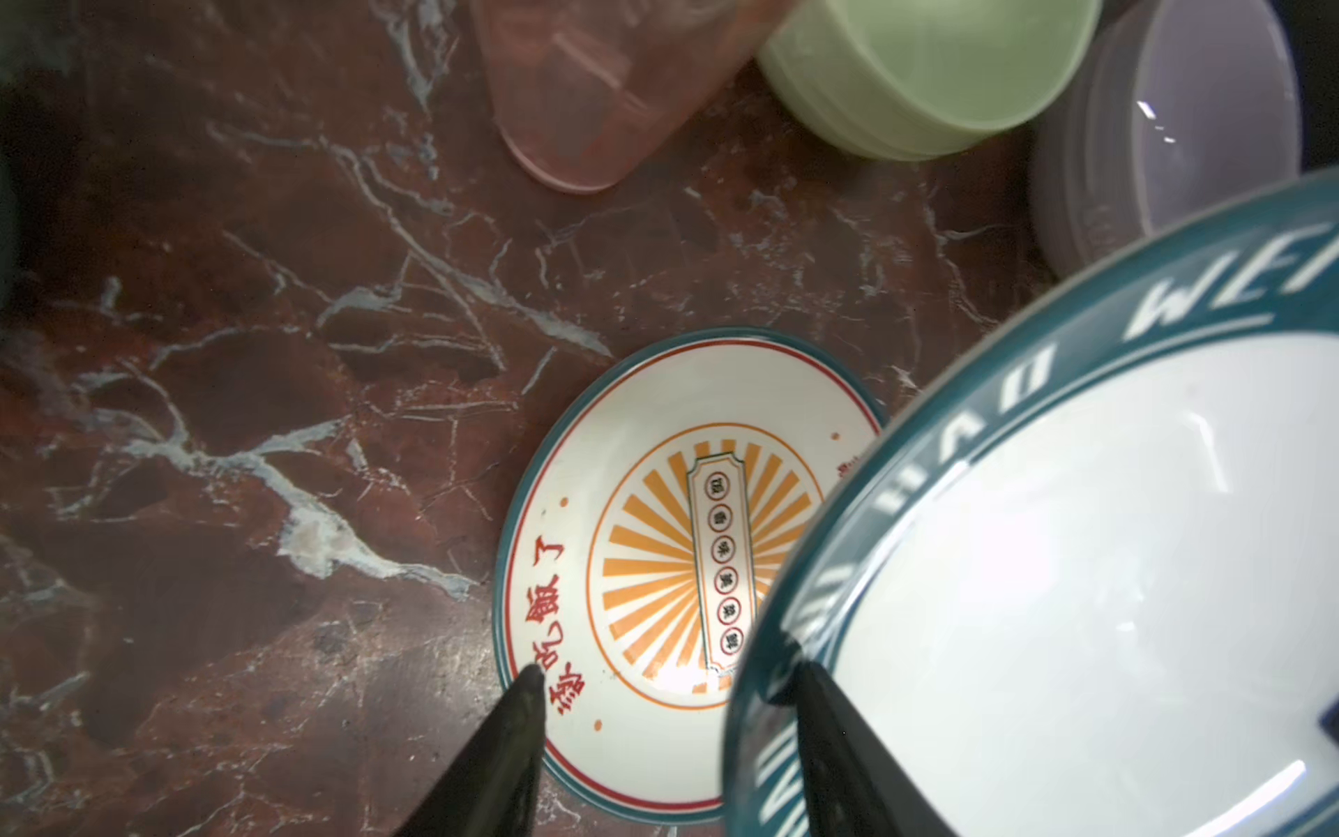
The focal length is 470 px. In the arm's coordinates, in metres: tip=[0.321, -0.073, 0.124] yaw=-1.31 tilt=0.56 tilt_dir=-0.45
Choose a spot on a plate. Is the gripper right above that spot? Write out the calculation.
Plate: at (690, 463)
Going straight down, the gripper lands at: (567, 540)
Offset right in the image ≈ 0.056 m
Offset up in the image ≈ 0.025 m
Image right, in the arm's axes = (cos(yaw), sin(yaw)) = (cos(-1.31), sin(-1.31)) = (0.258, -0.966)
Image up, in the arm's axes = (-sin(yaw), cos(yaw)) = (0.966, 0.258)
Move = offset right × image right + offset up × image up = 0.056 × (0.258, -0.966) + 0.025 × (0.966, 0.258) = (0.039, -0.048) m
New position = tip + move = (0.321, -0.073) + (0.039, -0.048) = (0.360, -0.121) m
Distance to move = √(0.039² + (-0.048)²) = 0.062 m
Lined up (within 0.02 m)? 0.062 ≥ 0.02, so no
